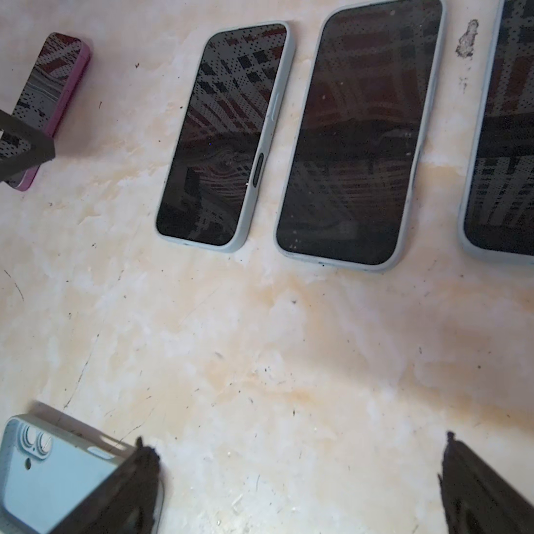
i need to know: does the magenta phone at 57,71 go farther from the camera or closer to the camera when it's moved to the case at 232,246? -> closer
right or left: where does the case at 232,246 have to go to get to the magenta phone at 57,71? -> left
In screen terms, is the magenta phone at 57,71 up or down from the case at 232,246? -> up
